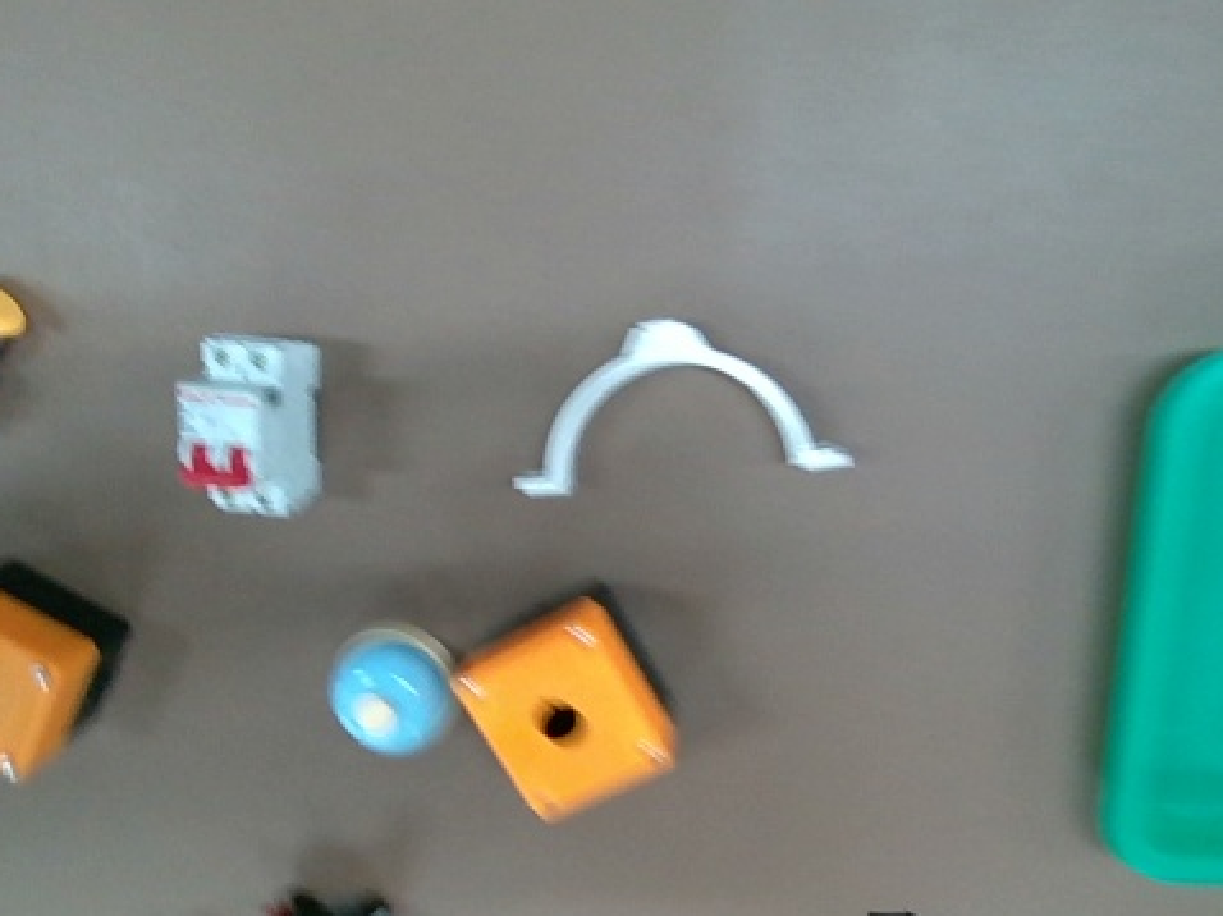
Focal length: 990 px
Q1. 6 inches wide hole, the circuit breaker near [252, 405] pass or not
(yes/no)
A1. yes

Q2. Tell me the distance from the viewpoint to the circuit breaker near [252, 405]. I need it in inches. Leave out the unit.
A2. 16.8

